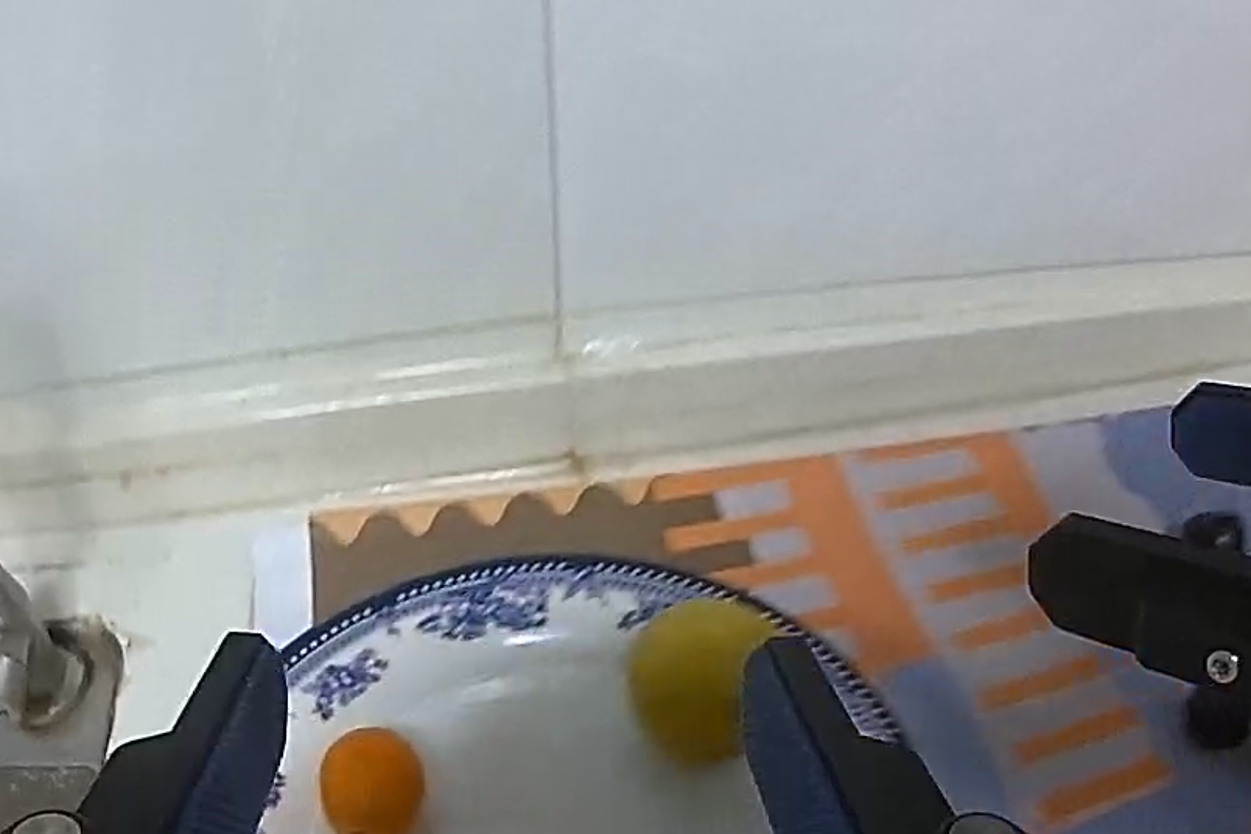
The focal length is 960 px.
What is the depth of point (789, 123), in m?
0.34
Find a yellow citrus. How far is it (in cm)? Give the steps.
Position in the image: (690, 680)
Opposite edges: (664, 756), (722, 597)
Size in the image = √((722 - 664)² + (756 - 597)²) = 169 px
Physical size ≈ 4.9 cm
Distance from the camera = focal length · physical size / size in the image = 960 · 4.9 / 169 = 27.8 cm
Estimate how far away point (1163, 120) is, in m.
0.36
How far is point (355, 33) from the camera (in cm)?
30.0
